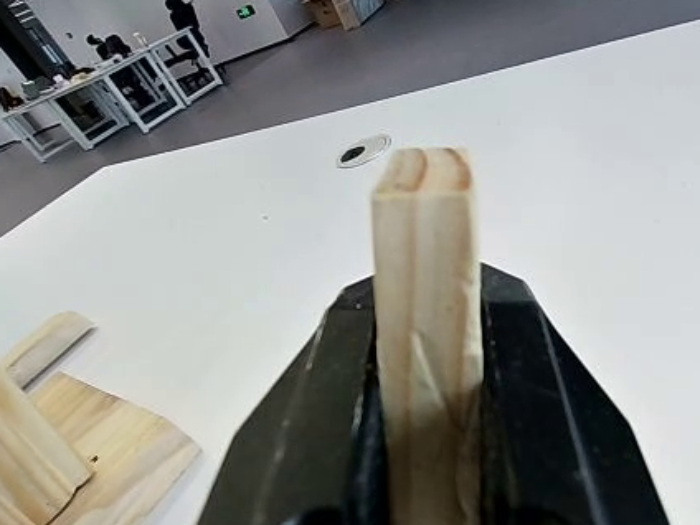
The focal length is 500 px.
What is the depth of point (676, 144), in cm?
31.7
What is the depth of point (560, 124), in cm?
39.1
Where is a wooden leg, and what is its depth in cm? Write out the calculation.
Pixel: (426, 264)
Edge pixels: (382, 389), (480, 387)
Size in the image = √((480 − 382)² + (389 − 387)²) = 98 px
Actual size ≈ 1.2 cm
Distance from the camera = focal length × actual size ÷ size in the image = 500 × 1.2 ÷ 98 = 6.1 cm
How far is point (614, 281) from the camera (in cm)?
25.3
